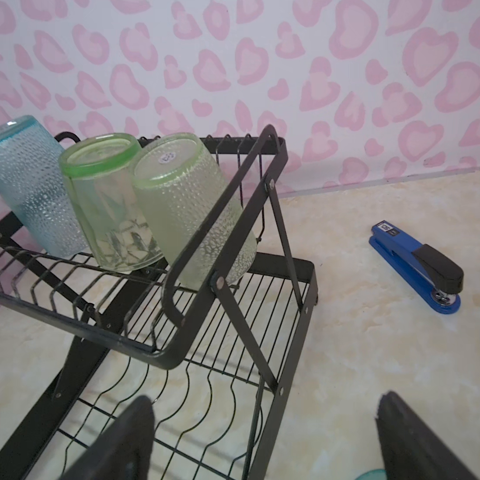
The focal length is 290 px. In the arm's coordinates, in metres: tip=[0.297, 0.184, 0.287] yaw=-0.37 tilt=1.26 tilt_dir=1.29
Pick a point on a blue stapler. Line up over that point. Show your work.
Blue stapler: pixel (423, 267)
Going straight down, the gripper lands: below the picture
Gap right in the picture: about 0.155 m
Gap up in the picture: about 0.212 m
Picture right, in the arm's axes = (cos(yaw), sin(yaw)) = (cos(-0.37), sin(-0.37)) = (0.932, -0.362)
Picture up, in the arm's axes = (-sin(yaw), cos(yaw)) = (0.362, 0.932)
Move = gap right * picture right + gap up * picture up = 0.155 * (0.932, -0.362) + 0.212 * (0.362, 0.932) = (0.221, 0.141) m
Goal = tip + move = (0.297, 0.184) + (0.221, 0.141) = (0.518, 0.325) m
Distance to move = sqrt(0.221^2 + 0.141^2) = 0.262 m
Already lined up (within 0.02 m)? 0.262 >= 0.02, so no
